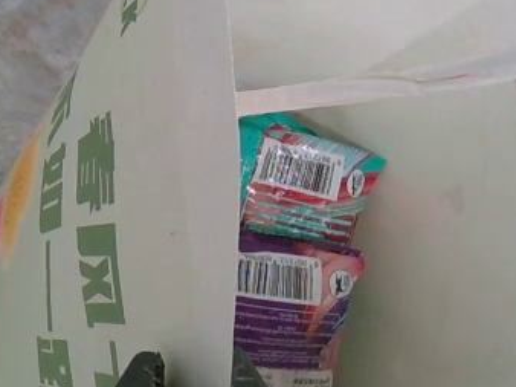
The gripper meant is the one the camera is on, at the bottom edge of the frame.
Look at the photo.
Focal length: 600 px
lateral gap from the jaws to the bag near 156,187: 0.6 centimeters to the left
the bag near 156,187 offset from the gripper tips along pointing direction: 1.7 centimeters
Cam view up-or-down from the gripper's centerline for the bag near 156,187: up
